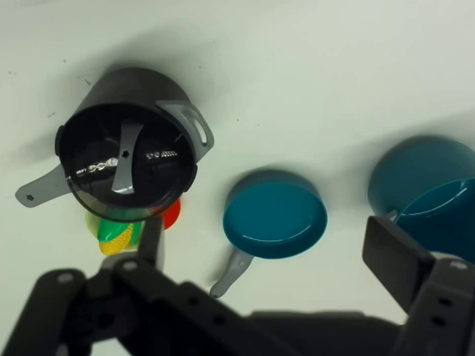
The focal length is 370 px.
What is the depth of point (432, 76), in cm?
33.9
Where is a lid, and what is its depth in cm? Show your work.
Location: (125, 147)
Endpoints: (66, 179), (188, 140)
Apparent span = √((188 - 66)² + (179 - 140)²) = 128 px
Actual span ≈ 11.5 cm
Distance = focal length · actual span / apparent span = 370 · 11.5 / 128 = 33.2 cm
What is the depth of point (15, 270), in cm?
55.0
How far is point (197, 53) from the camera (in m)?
0.34
